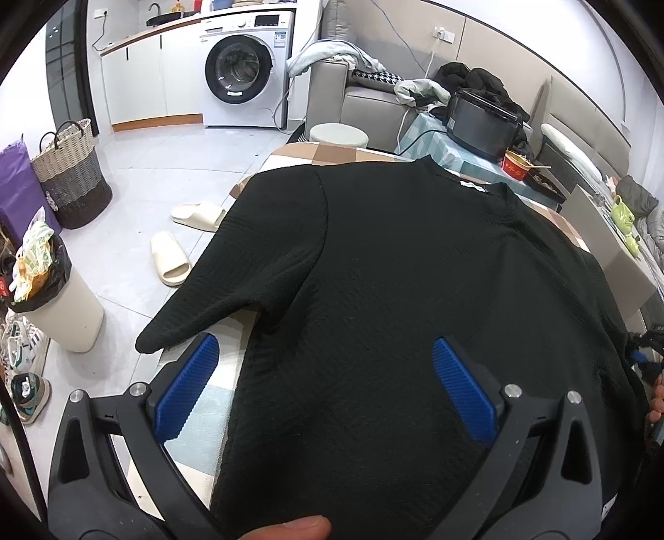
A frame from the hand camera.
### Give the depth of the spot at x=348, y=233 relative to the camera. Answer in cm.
I'd estimate 30.0 centimetres.

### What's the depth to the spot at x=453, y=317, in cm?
About 24.0 centimetres.

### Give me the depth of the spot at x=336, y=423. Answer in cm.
It's 16.6 centimetres away.

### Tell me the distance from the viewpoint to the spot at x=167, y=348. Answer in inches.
It's roughly 7.4 inches from the lens.

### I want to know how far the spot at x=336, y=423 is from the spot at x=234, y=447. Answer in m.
approx 0.078 metres

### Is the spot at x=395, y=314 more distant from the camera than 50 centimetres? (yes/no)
No.

